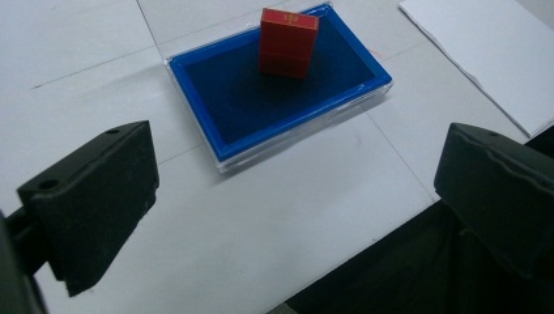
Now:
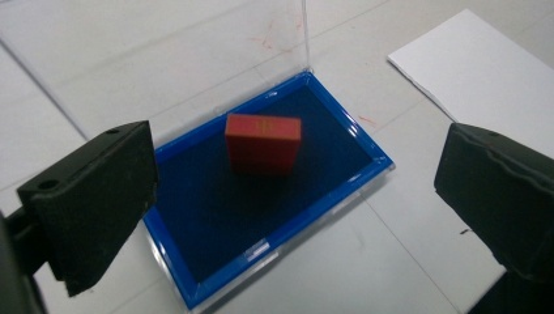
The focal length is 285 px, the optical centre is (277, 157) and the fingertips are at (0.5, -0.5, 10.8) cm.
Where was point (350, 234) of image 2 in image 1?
[351, 134]
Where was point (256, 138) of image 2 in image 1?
[284, 26]
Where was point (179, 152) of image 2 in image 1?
[217, 54]
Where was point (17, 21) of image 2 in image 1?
out of view
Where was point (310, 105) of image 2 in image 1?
[326, 30]
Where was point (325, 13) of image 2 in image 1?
out of view
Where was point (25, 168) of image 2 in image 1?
[92, 59]
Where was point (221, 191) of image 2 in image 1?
[249, 85]
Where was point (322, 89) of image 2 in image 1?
[338, 19]
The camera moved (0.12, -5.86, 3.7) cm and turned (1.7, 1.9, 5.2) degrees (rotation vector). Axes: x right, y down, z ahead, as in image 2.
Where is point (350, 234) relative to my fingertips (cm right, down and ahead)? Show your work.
In image 1: (351, 134)
Lens distortion: small
Corrected for the turn = (351, 134) rotated by (-1.7, -1.9, -5.2) degrees = (339, 137)
Parallax in y = 137 - 234 = -97 px
Pixels from centre = 137 - 157 = -20 px
Depth = (focal length * move down - pixels from centre * move ahead) / parallax = (285 * (-5.86) - (-20) * 3.7) / (-97) = (-1670.1 - (-74)) / (-97) = -1596.1 / (-97) = 16.5 cm
Right of the camera = (x - centre x) * depth / focal length = (350 - 277) * 16.5 / 285 = 4.2 cm
Down from the camera = (y - centre y) * depth / focal length = (234 - 157) * 16.5 / 285 = 4.5 cm
From the fingertips = (right, down, depth) - fingertips = (4.2, 4.5, 16.5) - (0.5, -0.5, 10.8) = (3.7, 5.0, 5.7) cm
Is that point where the fingertips would close? no
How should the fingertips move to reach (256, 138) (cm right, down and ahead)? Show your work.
In image 1: (284, 26)
Lens distortion: small
Corrected for the turn = (284, 26) rotated by (-1.7, -1.9, -5.2) degrees = (263, 36)
Parallax in y = 36 - 138 = -102 px
Pixels from centre = 36 - 157 = -121 px
Depth = (focal length * move down - pixels from centre * move ahead) / parallax = (285 * (-5.86) - (-121) * 3.7) / (-102) = (-1670.1 - (-447.7)) / (-102) = -1222.4 / (-102) = 12.0 cm
Right of the camera = (x - centre x) * depth / focal length = (256 - 277) * 12.0 / 285 = -0.9 cm
Down from the camera = (y - centre y) * depth / focal length = (138 - 157) * 12.0 / 285 = -0.8 cm
From the fingertips = (right, down, depth) - fingertips = (-0.9, -0.8, 12.0) - (0.5, -0.5, 10.8) = (-1.4, -0.3, 1.2) cm
Is that point where the fingertips would close? maybe
